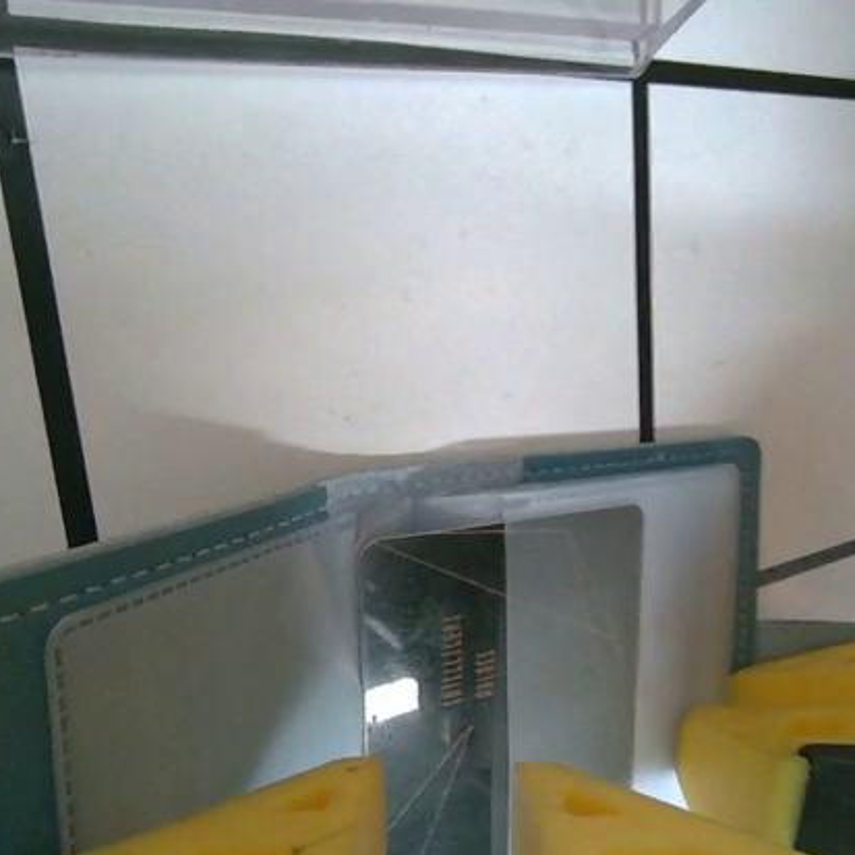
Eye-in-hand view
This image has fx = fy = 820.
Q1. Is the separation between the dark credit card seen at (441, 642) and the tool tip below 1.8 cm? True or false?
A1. false

